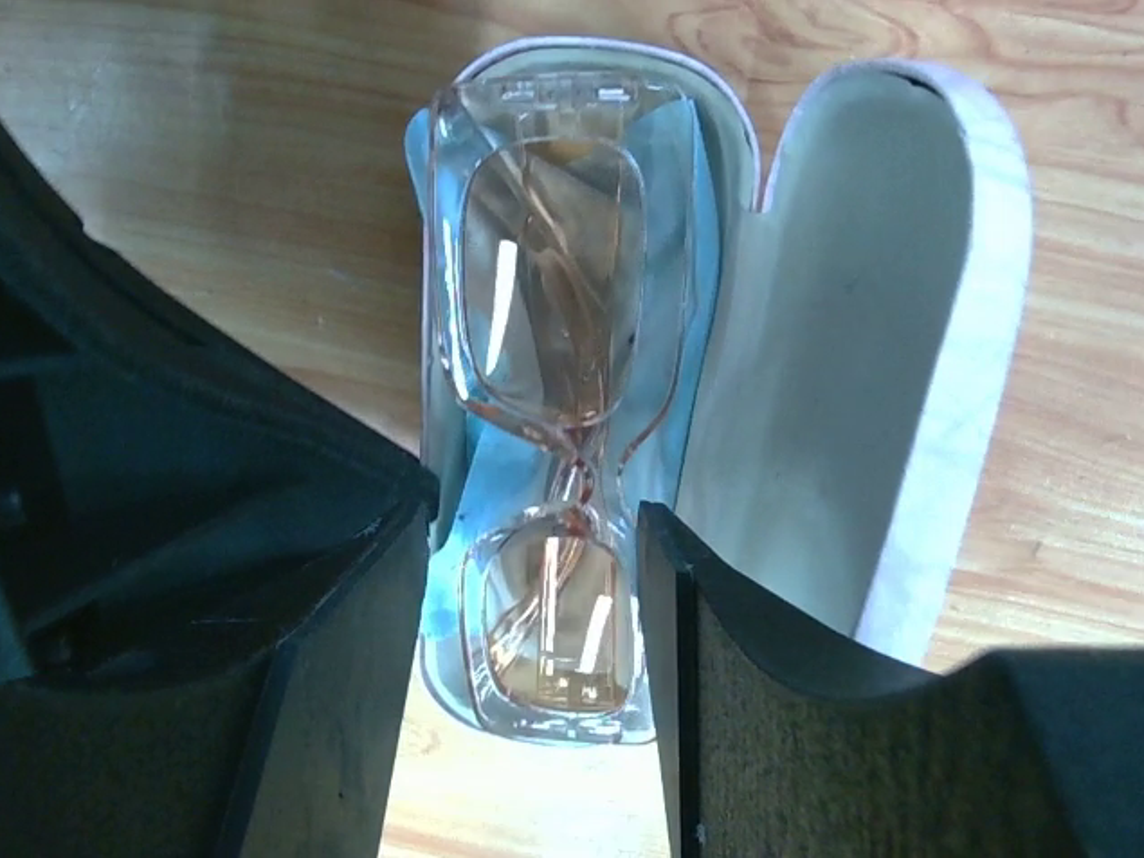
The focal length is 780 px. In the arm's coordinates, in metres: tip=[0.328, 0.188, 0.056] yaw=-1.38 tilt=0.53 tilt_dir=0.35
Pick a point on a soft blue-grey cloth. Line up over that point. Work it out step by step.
Soft blue-grey cloth: at (507, 474)
Where the gripper would land: (534, 506)
Gap right in the image ≈ -0.006 m
Gap up in the image ≈ 0.006 m
Image right, in the arm's axes = (cos(yaw), sin(yaw)) = (cos(-1.38), sin(-1.38)) = (0.190, -0.982)
Image up, in the arm's axes = (-sin(yaw), cos(yaw)) = (0.982, 0.190)
Move = gap right · image right + gap up · image up = -0.006 · (0.190, -0.982) + 0.006 · (0.982, 0.190) = (0.005, 0.007) m
Target = tip + move = (0.328, 0.188) + (0.005, 0.007) = (0.333, 0.195) m
Distance to move = √(0.005² + 0.007²) = 0.009 m
Lined up to begin with (within 0.02 m)? 0.009 < 0.02, so yes
